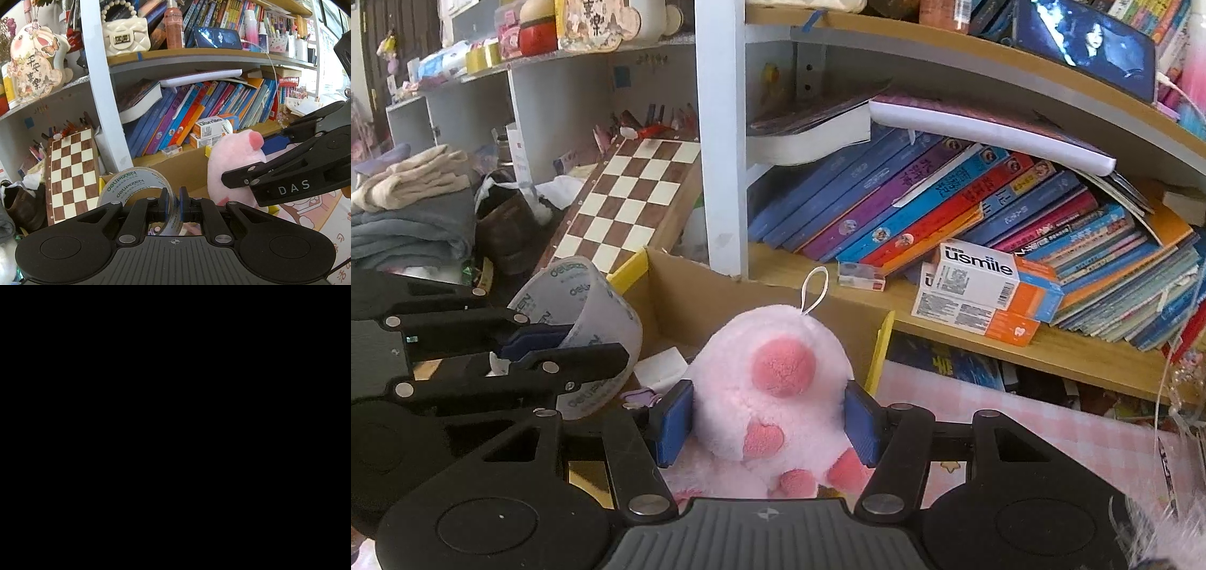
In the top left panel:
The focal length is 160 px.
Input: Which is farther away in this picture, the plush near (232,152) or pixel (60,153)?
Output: pixel (60,153)
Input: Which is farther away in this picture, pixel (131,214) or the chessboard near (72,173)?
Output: chessboard near (72,173)
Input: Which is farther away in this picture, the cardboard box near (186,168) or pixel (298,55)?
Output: pixel (298,55)
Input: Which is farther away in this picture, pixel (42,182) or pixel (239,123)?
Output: pixel (239,123)
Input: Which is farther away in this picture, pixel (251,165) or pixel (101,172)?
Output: pixel (101,172)
